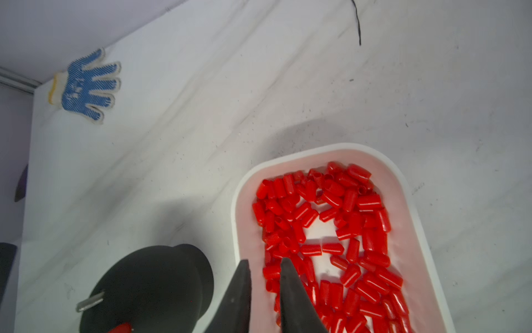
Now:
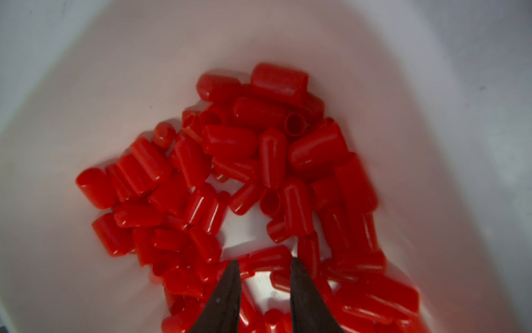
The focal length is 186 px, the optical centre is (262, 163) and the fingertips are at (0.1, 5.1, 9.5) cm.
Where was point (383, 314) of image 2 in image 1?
[384, 287]
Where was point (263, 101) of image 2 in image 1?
[350, 177]
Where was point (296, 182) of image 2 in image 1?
[357, 213]
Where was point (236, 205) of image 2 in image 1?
[324, 216]
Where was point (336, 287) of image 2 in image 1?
[363, 272]
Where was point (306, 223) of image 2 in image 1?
[356, 233]
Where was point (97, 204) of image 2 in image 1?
[259, 195]
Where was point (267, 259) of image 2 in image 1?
[331, 247]
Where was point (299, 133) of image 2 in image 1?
[362, 193]
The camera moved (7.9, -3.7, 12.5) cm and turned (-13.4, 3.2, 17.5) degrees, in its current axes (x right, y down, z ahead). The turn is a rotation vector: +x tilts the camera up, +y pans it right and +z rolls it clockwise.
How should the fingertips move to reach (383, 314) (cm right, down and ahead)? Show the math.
In image 1: (384, 287)
Lens distortion: small
Without the rotation = (384, 287) rotated by (13.4, -3.2, -17.5) degrees = (381, 195)
Disparity in y = 195 - 314 = -119 px
Pixels from centre = 195 - 163 = 32 px
Depth = (focal length * move down - pixels from centre * move ahead) / disparity = (186 * (-3.7) - 32 * 12.5) / (-119) = (-688.2 - 400) / (-119) = -1088.2 / (-119) = 9.1 cm
Right of the camera ≈ 6.0 cm
Down from the camera ≈ 6.9 cm
From the fingertips = (right, down, depth) - fingertips = (6.0, 6.9, 9.1) - (0.1, 5.1, 9.5) = (5.9, 1.8, -0.4) cm
Is that point where the fingertips would close? no
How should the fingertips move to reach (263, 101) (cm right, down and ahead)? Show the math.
In image 1: (350, 177)
Lens distortion: small
Without the rotation = (350, 177) rotated by (13.4, -3.2, -17.5) degrees = (333, 108)
Disparity in x = 333 - 263 = 70 px
Pixels from centre = 333 - 262 = 71 px
Depth = (focal length * move right - pixels from centre * move ahead) / disparity = (186 * 7.9 - 71 * 12.5) / 70 = (1469.4 - 887.5) / 70 = 581.9 / 70 = 8.3 cm
Right of the camera ≈ 0.1 cm
Down from the camera ≈ -2.6 cm
From the fingertips = (right, down, depth) - fingertips = (0.1, -2.6, 8.3) - (0.1, 5.1, 9.5) = (0.0, -7.7, -1.2) cm
Is that point where the fingertips would close? no
